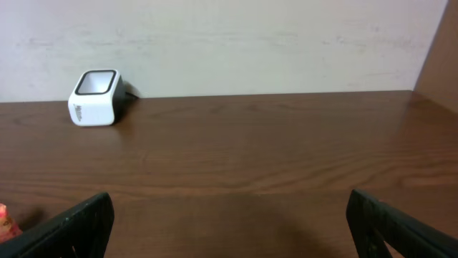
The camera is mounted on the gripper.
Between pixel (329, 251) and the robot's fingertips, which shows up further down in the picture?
pixel (329, 251)

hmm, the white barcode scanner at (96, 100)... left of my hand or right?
left

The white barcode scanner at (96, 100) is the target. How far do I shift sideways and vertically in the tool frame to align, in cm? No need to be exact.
26 left, 7 down

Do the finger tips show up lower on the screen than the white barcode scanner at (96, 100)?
yes

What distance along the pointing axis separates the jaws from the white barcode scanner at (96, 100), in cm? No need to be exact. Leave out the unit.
36

